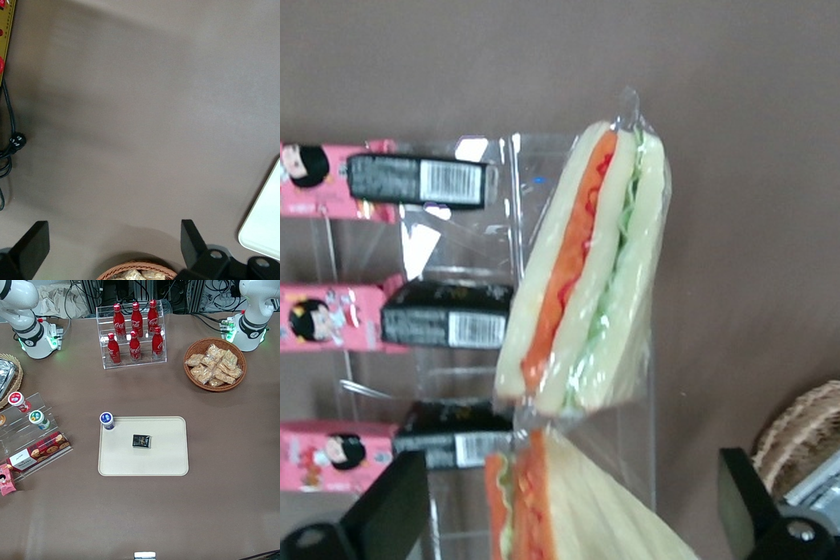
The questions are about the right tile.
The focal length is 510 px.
### How far does the hand need to go straight ahead to be even with the sandwich located at [584, 272]? Answer in a sentence.
The forward distance from the fingertips along the gripper's pointing direction to the sandwich located at [584, 272] is 7.1 cm.

